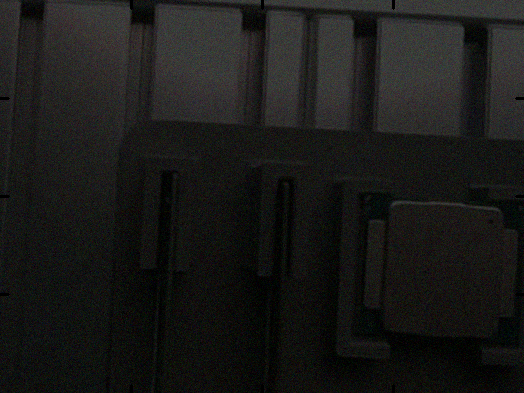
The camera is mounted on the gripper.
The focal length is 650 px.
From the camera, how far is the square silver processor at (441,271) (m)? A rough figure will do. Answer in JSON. {"answer_m": 0.22}
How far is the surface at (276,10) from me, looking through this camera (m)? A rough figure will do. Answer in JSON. {"answer_m": 0.24}
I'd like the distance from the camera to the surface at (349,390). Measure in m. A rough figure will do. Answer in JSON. {"answer_m": 0.23}
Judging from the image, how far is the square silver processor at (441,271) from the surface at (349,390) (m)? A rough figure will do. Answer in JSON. {"answer_m": 0.05}
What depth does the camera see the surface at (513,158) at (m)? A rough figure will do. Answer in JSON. {"answer_m": 0.24}
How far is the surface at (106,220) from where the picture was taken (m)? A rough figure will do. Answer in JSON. {"answer_m": 0.23}
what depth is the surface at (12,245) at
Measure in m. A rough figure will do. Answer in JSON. {"answer_m": 0.22}
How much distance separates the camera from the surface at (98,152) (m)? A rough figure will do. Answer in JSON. {"answer_m": 0.23}
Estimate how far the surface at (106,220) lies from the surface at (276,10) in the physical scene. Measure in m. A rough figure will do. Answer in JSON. {"answer_m": 0.10}
